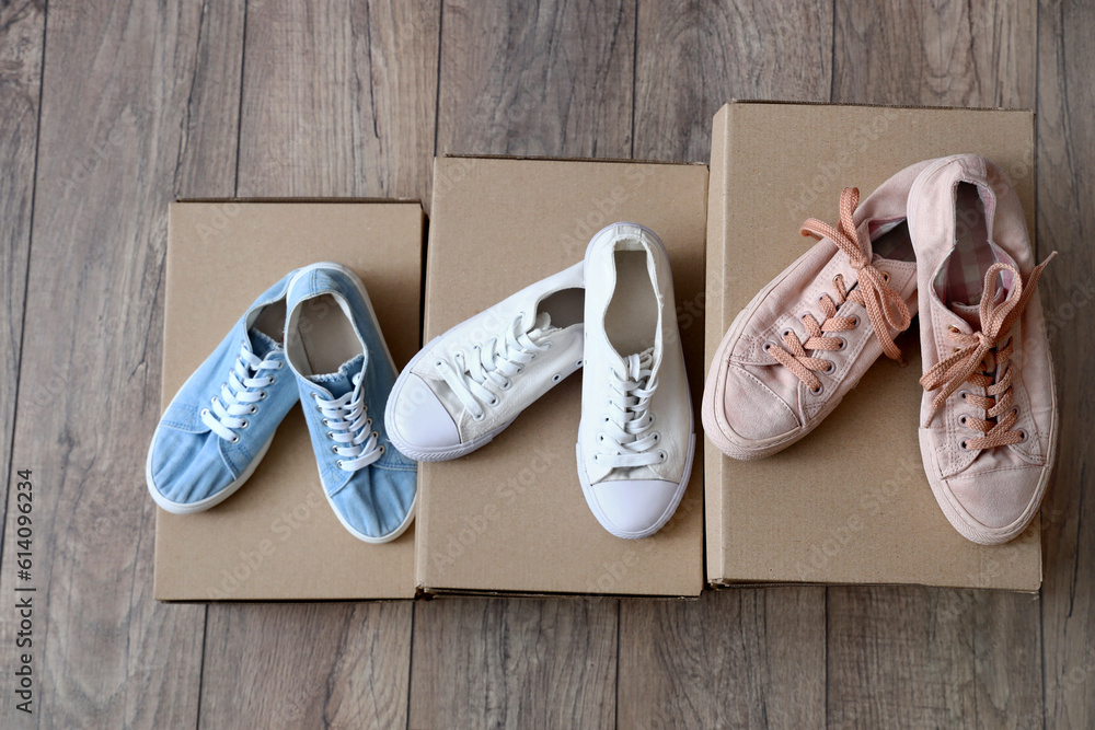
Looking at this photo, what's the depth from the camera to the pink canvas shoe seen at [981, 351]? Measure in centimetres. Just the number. 55.6
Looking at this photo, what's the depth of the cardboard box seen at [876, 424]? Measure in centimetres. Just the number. 60.2
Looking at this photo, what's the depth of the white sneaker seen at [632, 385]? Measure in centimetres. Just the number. 60.5
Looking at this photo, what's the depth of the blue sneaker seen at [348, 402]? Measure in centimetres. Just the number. 64.8
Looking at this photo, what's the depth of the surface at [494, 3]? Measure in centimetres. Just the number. 83.7
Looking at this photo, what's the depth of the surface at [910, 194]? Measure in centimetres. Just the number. 58.3
